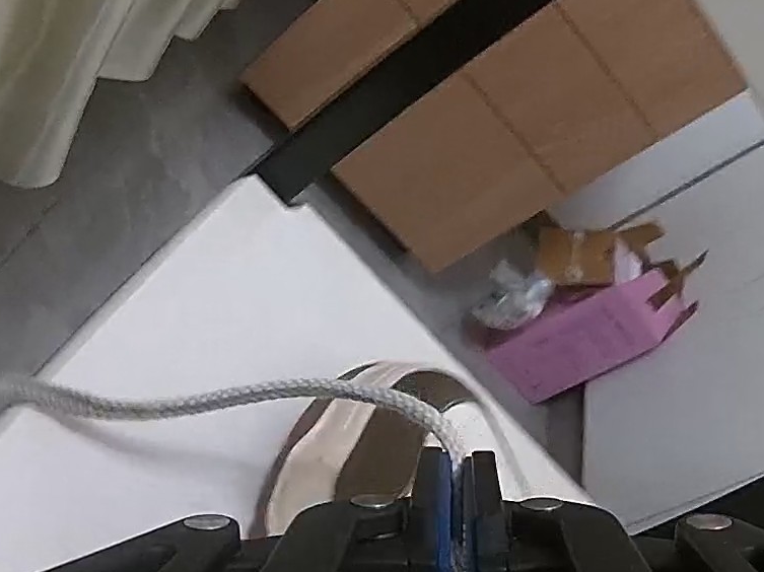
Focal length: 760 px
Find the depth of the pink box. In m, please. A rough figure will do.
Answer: Depth: 1.18 m.
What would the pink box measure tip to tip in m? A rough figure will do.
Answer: About 0.32 m, I think.
